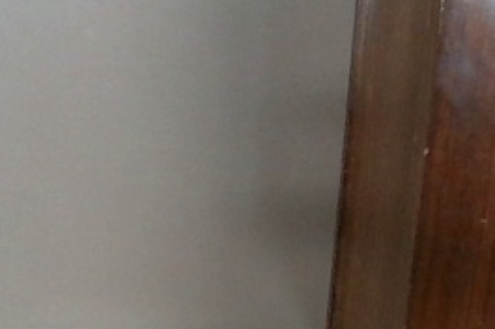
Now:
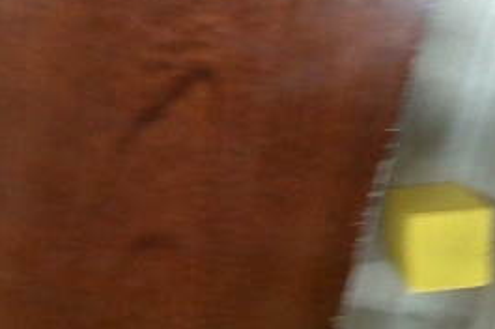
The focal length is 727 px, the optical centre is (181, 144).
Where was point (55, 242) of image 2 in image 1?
out of view
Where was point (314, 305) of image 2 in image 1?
out of view
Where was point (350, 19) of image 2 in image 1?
out of view
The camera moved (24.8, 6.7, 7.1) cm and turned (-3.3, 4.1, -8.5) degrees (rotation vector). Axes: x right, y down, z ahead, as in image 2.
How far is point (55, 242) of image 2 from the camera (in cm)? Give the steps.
Same point in image 1: out of view, so can't triangulate
Estimated depth ~ 37.1 cm
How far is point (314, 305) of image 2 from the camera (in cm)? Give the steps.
Same point in image 1: out of view, so can't triangulate
Estimated depth ~ 38.1 cm
